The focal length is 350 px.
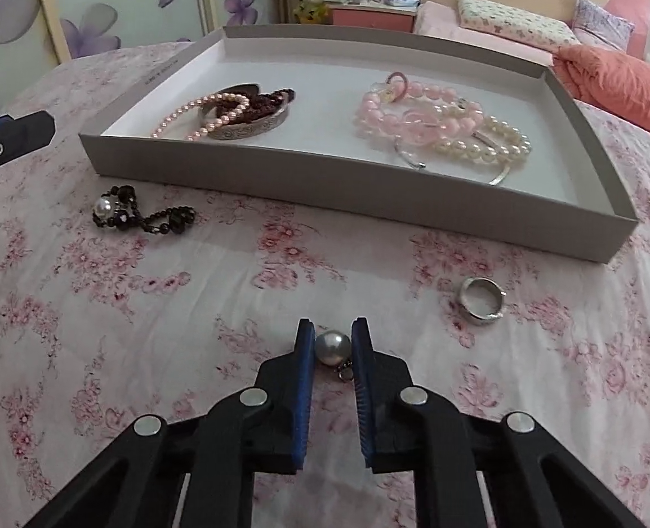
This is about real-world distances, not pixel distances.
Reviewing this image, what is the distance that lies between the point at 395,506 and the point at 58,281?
0.609 ft

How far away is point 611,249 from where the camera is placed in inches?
5.20

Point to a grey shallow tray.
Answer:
(278,184)

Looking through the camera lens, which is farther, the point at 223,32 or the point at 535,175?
the point at 223,32

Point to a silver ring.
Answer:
(481, 300)

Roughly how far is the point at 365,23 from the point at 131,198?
184.8cm

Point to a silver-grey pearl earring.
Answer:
(333, 348)

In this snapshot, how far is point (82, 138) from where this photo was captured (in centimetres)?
16.8

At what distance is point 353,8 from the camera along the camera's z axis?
1.456m

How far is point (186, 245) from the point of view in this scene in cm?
15.8

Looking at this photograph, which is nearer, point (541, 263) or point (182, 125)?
point (541, 263)

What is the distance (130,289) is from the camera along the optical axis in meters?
0.143

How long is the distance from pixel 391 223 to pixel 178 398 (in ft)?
0.395

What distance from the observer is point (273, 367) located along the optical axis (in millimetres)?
95

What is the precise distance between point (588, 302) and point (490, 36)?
161.7cm

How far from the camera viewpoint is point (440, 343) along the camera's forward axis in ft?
0.417

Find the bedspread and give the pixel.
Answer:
(109, 328)

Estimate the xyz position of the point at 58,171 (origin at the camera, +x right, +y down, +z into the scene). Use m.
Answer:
(-0.209, -0.068, 0.205)

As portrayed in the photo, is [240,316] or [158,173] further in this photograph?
[158,173]

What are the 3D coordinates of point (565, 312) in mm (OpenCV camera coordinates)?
(109, 24, 130)

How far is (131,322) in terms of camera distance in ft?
0.438
